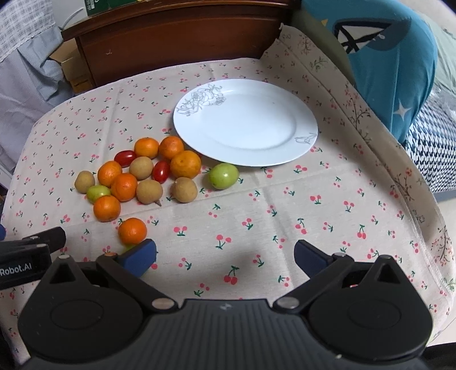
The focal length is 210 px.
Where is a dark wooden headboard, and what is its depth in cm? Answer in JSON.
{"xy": [133, 39], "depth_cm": 32.3}
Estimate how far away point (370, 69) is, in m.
0.183
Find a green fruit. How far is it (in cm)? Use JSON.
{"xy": [224, 175], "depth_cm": 22.3}
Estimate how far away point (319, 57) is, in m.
0.265
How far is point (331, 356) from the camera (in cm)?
3.3
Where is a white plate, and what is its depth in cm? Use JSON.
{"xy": [241, 122], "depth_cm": 29.0}
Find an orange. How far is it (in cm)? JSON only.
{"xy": [107, 207], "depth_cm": 19.9}
